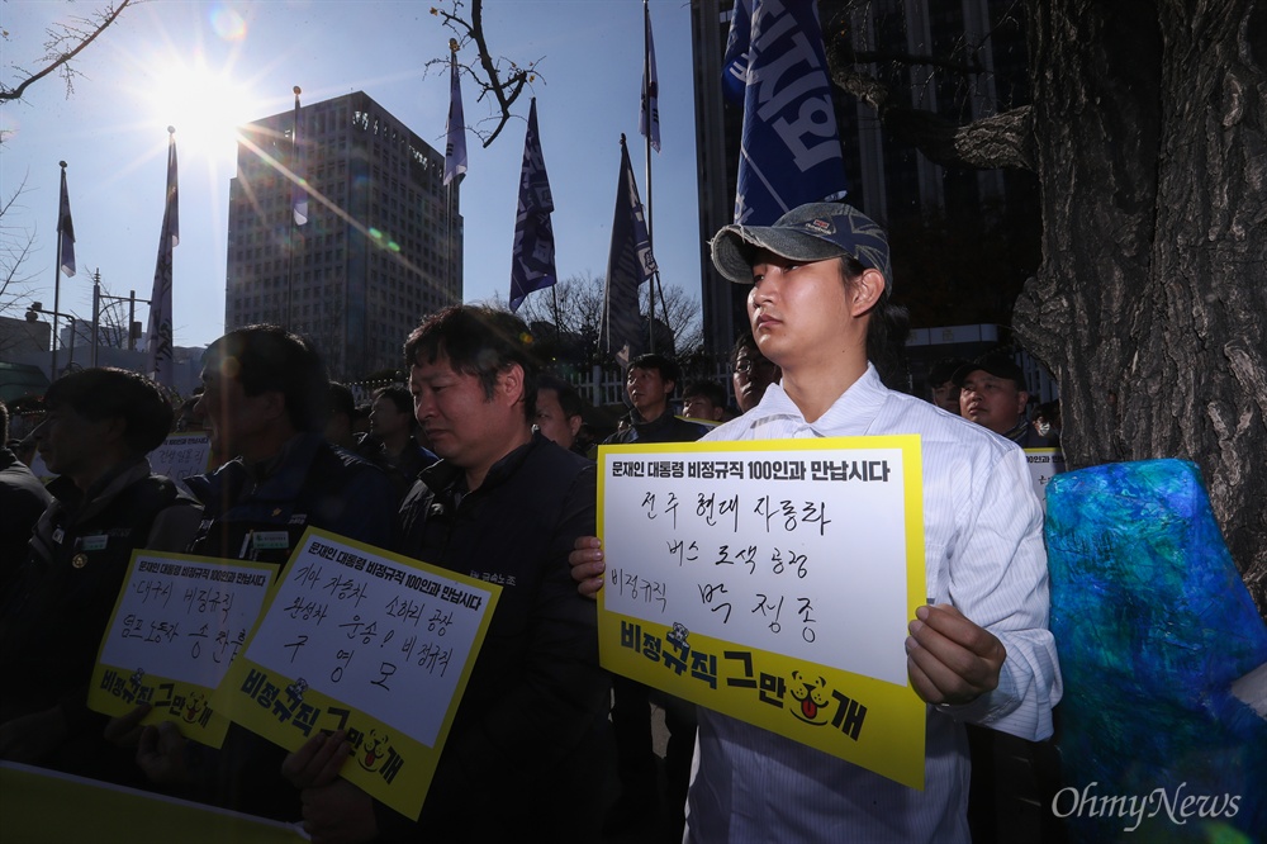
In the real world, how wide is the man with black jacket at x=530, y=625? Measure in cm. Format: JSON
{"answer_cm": 52.6}
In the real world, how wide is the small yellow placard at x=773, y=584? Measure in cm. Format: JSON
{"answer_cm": 40.6}
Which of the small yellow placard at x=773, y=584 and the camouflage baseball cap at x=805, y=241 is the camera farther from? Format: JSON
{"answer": "camouflage baseball cap"}
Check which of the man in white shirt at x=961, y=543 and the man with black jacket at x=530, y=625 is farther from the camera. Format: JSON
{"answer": "man with black jacket"}
